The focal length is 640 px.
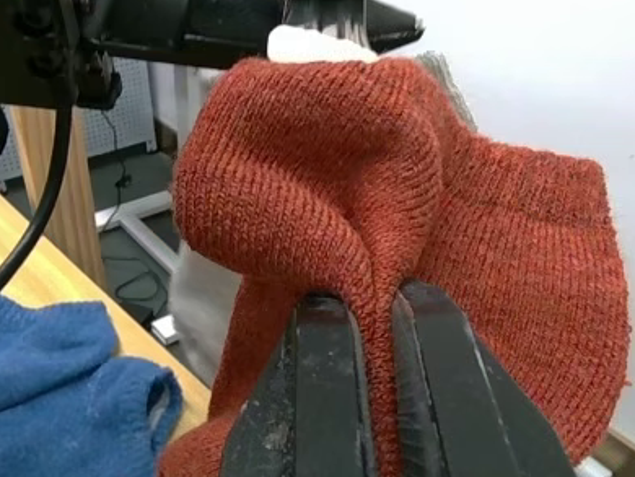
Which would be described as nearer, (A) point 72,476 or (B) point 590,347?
(B) point 590,347

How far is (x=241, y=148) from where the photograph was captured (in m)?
0.10

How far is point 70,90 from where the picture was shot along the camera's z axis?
0.460 feet

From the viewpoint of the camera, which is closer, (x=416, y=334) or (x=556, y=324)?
(x=416, y=334)

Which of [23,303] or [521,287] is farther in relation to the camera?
[23,303]

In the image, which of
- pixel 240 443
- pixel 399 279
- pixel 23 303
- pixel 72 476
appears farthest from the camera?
pixel 23 303

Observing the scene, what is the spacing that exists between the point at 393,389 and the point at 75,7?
0.10 metres

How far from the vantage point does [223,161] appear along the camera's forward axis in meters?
0.10

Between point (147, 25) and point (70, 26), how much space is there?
0.02 m

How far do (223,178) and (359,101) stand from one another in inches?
0.93

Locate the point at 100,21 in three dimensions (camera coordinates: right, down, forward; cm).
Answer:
(-4.9, -4.9, 14.1)

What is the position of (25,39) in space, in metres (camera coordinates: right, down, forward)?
(-0.059, -0.040, 0.125)

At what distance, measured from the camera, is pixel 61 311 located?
36.3cm

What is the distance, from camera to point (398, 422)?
0.08 metres

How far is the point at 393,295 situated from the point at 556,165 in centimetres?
4.6

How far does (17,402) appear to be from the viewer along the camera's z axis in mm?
315

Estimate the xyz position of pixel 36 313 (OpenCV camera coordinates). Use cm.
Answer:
(-16.2, 4.3, 36.4)

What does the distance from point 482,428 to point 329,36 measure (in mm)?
87

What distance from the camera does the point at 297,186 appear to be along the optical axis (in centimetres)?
9.9

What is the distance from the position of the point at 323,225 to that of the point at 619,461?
116.0 cm

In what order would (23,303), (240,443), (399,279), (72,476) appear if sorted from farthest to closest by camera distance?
(23,303) > (72,476) > (399,279) > (240,443)

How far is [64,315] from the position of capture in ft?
1.18

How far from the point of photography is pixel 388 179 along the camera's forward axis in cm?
10.0
